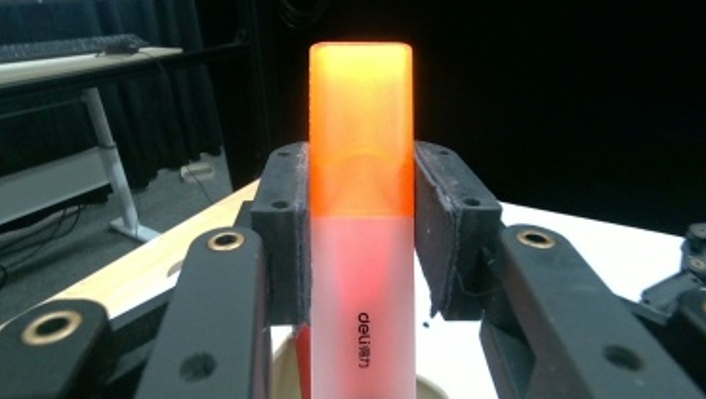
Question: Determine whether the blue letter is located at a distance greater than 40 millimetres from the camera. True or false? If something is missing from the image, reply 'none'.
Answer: none

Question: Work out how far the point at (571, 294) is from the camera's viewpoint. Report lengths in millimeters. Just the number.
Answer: 63

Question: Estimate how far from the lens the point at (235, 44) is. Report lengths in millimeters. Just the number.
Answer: 1222

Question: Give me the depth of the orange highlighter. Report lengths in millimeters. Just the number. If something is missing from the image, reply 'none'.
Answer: 98

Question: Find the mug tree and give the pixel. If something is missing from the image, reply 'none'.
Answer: none

